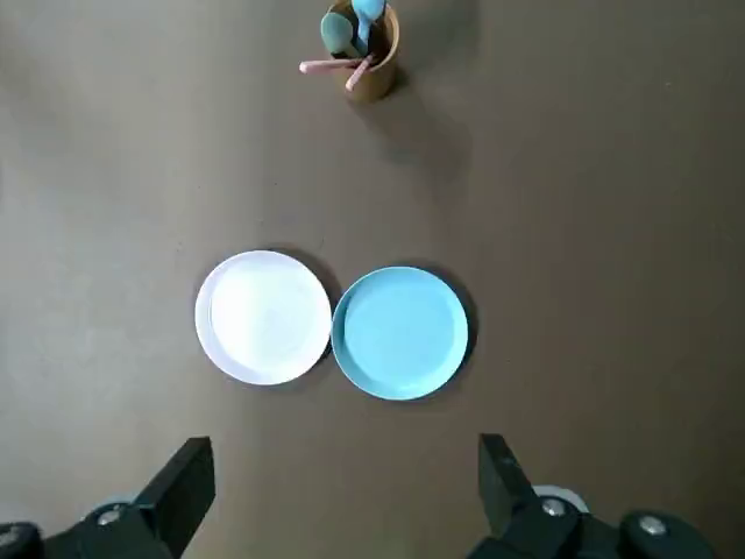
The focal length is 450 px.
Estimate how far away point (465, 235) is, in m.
0.603
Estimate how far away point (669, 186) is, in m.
0.589
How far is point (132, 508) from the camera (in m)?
0.102
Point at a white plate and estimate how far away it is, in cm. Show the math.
Location: (262, 315)
Edge pixels: (194, 317), (331, 317)
Span in pixels = 331 - 194 = 137 px
Physical span ≈ 18.5 cm
Depth = focal length * physical span / span in pixels = 450 * 18.5 / 137 = 60.8 cm
